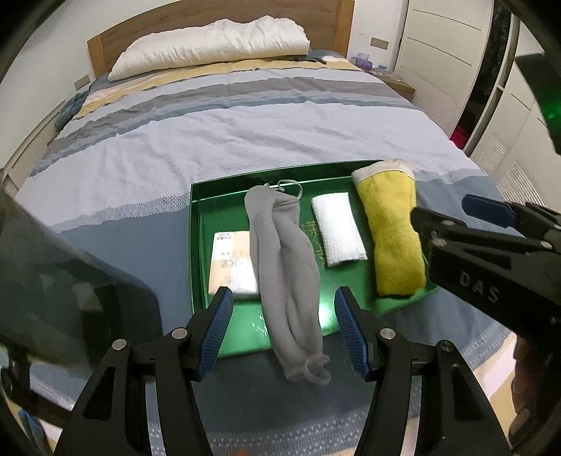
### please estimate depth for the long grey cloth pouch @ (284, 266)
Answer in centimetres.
I'd say 20.0 cm.

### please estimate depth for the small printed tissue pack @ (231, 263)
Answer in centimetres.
I'd say 21.3 cm.

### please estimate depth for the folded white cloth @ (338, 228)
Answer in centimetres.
I'd say 24.5 cm.

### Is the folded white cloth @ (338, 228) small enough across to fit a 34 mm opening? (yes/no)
no

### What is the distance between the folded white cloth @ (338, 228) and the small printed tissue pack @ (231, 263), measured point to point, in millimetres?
Straight line: 126 mm.

